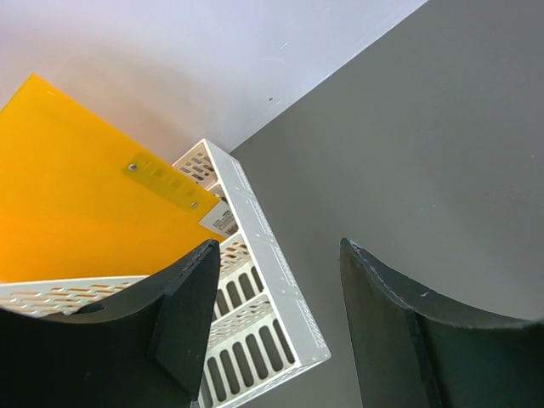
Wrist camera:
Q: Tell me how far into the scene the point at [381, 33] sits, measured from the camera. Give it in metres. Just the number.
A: 0.490
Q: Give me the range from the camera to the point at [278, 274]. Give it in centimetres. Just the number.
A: 40.8
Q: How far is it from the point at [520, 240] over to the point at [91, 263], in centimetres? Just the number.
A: 48.8
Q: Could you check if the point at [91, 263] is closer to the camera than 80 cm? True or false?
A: true
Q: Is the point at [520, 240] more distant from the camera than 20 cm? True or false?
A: true
